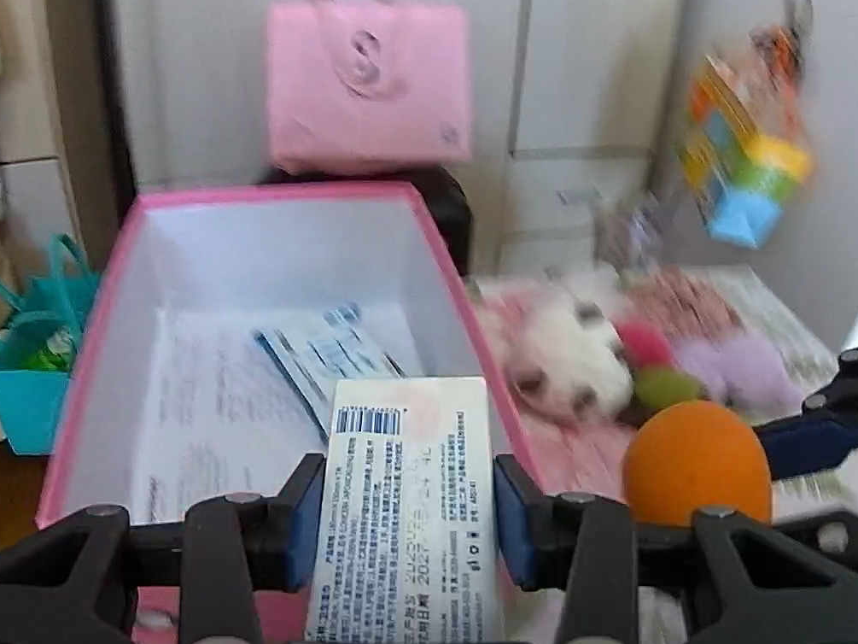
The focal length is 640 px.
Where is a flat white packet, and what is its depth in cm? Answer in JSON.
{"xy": [411, 504], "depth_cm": 12.8}
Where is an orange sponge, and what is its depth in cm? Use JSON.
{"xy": [697, 465], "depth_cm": 15.0}
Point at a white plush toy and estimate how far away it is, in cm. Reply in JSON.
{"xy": [569, 350], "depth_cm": 39.6}
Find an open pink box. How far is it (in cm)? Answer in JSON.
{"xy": [91, 393], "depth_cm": 28.6}
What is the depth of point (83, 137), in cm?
113.7
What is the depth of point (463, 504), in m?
0.13
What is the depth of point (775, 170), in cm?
82.3
